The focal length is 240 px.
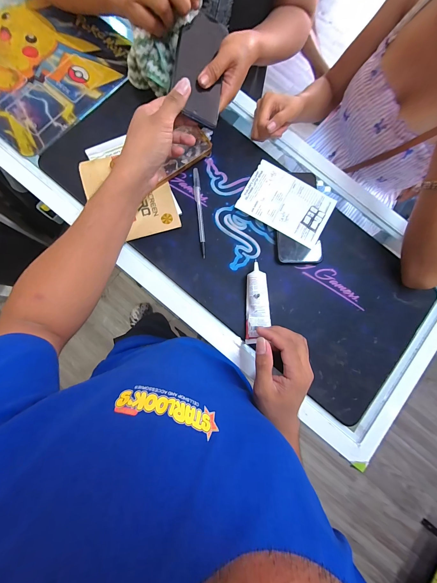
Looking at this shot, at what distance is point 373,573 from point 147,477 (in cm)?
186.2

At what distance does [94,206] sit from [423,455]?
1.987 meters

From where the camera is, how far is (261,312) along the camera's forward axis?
382mm

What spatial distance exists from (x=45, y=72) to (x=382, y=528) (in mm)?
2186

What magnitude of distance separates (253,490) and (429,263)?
0.392m

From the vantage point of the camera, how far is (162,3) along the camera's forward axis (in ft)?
1.002

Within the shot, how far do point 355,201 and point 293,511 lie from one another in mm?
476

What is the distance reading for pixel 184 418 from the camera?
205mm

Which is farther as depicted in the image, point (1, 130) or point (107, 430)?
point (1, 130)

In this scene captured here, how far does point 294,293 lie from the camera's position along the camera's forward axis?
410mm

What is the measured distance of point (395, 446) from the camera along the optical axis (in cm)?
137.2

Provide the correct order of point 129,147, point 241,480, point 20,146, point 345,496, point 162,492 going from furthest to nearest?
point 345,496 > point 20,146 > point 129,147 > point 241,480 > point 162,492

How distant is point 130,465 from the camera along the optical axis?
16.0 cm

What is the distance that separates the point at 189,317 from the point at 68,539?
285 mm

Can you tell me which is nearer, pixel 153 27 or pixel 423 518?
pixel 153 27

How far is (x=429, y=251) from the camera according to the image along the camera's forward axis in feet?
1.160

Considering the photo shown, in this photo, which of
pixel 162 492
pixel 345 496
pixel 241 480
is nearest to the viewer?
pixel 162 492

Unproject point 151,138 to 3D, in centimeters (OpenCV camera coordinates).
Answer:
(-8.5, -19.3, 30.3)

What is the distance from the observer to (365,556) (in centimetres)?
122.7

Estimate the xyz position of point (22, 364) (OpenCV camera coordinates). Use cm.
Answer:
(-18.0, 6.7, 22.1)

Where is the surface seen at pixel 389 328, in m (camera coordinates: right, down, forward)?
(0.292, 0.063, 0.409)

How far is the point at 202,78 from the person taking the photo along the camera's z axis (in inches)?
13.59
